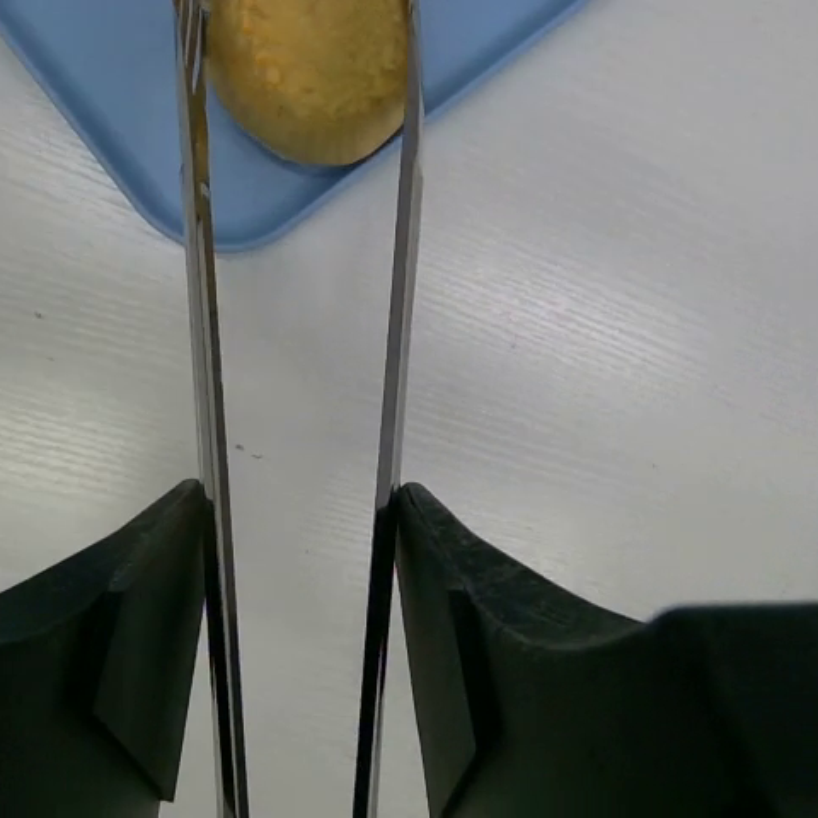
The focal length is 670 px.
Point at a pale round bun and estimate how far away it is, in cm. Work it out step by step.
Position in the image: (309, 72)
Edges: (212, 82), (404, 82)
Size in pixels = 404 − 212 = 192 px
Actual size ≈ 5.6 cm
Distance = focal length × actual size / size in pixels = 670 × 5.6 / 192 = 19.5 cm
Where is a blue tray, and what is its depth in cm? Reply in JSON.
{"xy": [99, 55], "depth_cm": 20.9}
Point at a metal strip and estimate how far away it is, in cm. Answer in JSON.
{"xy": [411, 188], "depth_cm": 23.1}
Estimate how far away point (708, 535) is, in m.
0.28
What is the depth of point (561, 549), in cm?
26.8
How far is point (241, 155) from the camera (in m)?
0.22
